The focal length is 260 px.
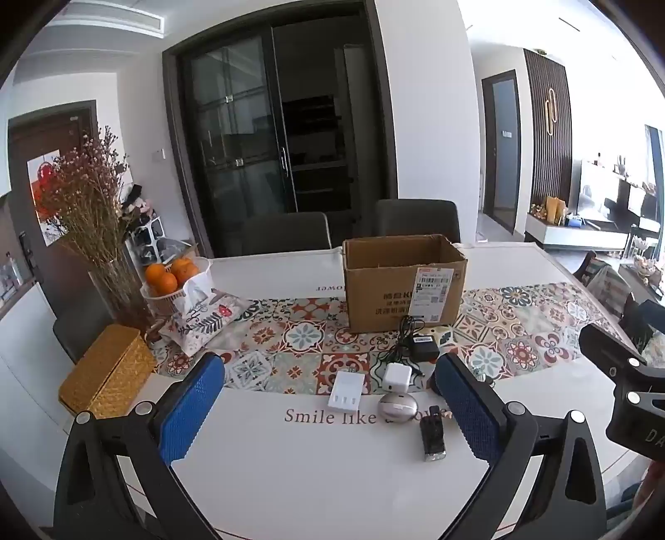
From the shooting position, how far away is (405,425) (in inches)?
13.26

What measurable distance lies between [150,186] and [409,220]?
199.4cm

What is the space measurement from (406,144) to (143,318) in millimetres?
1610

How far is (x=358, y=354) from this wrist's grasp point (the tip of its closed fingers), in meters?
0.370

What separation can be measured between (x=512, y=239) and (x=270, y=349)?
10.405 feet

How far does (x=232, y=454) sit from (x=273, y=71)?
1.949 metres

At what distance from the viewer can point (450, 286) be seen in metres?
0.456

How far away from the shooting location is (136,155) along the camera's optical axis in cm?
148.6

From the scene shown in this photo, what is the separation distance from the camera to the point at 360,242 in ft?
1.932

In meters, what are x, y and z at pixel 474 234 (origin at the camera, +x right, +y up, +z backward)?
(1.073, 0.357, -1.662)

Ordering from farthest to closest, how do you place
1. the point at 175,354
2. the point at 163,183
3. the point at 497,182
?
1. the point at 497,182
2. the point at 163,183
3. the point at 175,354

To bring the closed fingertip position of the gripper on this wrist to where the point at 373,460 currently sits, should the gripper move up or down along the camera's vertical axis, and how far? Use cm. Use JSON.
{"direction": "down", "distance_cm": 21.8}

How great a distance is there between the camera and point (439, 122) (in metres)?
1.278

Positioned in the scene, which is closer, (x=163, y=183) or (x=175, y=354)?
(x=175, y=354)

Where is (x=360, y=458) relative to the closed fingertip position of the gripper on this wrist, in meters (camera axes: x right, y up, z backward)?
(0.045, -0.218, -0.171)

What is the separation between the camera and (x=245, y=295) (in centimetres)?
71.1

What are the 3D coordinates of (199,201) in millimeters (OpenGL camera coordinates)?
(-1044, 651, -1787)

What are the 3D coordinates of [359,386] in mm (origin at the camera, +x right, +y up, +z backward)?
(49, -173, -400)

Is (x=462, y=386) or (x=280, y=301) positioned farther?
(x=280, y=301)

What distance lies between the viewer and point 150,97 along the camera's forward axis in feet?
4.018

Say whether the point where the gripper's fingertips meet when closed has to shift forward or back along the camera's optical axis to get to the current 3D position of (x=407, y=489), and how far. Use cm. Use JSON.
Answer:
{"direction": "forward", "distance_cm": 11.8}

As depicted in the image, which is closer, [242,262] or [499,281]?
[499,281]

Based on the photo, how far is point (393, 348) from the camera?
458 mm

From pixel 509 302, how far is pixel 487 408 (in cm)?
62.2

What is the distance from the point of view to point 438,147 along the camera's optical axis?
1365 mm

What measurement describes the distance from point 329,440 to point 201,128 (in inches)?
80.84

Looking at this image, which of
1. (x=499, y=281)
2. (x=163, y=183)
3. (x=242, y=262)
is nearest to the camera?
(x=499, y=281)
